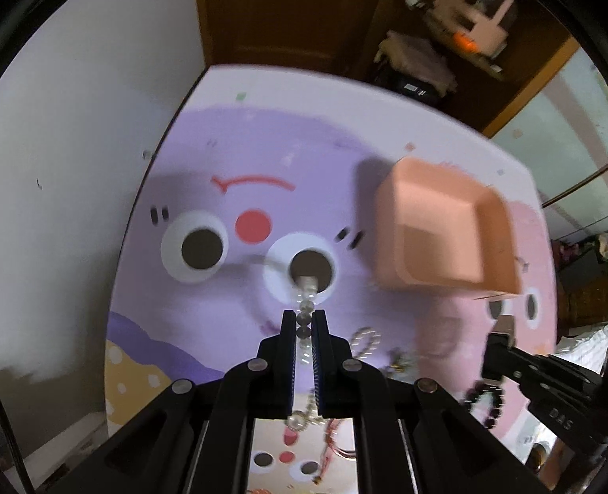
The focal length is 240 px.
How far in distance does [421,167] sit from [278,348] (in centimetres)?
21.0

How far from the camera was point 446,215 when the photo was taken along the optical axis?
232 millimetres

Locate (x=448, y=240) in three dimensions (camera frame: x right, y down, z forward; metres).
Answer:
(0.152, -0.009, 0.224)

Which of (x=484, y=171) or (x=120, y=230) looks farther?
(x=120, y=230)

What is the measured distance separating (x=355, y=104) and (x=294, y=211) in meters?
0.172

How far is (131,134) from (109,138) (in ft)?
0.420

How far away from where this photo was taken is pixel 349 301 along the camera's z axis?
0.192m

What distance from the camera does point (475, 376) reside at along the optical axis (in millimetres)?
187

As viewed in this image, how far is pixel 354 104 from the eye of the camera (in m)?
0.261

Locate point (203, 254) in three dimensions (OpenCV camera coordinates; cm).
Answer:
(-8.1, 0.6, 18.6)

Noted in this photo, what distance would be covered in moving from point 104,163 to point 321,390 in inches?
33.41

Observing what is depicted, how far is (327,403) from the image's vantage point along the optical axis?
2.45 inches

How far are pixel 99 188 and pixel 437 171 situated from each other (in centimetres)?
84.8

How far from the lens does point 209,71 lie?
25.3 cm

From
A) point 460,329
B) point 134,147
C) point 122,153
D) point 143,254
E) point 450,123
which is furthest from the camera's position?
point 134,147

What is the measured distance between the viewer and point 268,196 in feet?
0.683

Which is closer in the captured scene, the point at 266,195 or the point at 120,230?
the point at 266,195

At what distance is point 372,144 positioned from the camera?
245 mm

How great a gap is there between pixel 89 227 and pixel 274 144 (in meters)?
0.703

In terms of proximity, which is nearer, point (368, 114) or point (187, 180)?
point (187, 180)

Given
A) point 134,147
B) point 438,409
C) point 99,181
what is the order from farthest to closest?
point 134,147 → point 99,181 → point 438,409

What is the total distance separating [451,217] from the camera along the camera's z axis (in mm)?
233

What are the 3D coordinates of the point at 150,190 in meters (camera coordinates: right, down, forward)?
(-0.145, -0.055, 0.194)
